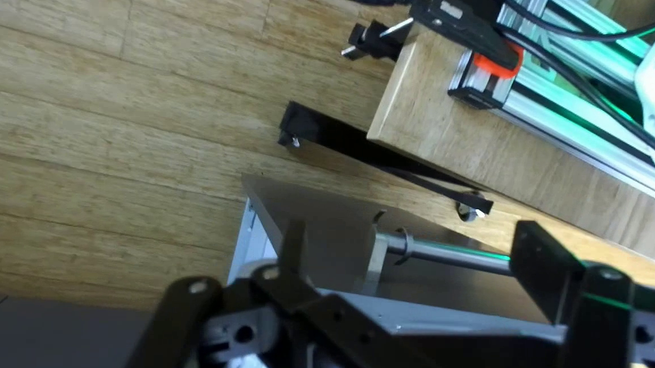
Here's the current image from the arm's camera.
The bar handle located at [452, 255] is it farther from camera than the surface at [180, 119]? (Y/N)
N
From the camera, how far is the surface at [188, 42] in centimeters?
97.0cm
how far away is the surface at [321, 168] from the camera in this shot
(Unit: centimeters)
109.5cm
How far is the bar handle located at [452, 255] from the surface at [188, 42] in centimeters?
87.2cm
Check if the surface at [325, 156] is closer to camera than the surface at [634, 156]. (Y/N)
N
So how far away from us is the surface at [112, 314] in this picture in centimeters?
92.7cm
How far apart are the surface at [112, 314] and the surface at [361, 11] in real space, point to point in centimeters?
92.6cm
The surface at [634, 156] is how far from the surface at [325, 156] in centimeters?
75.7cm
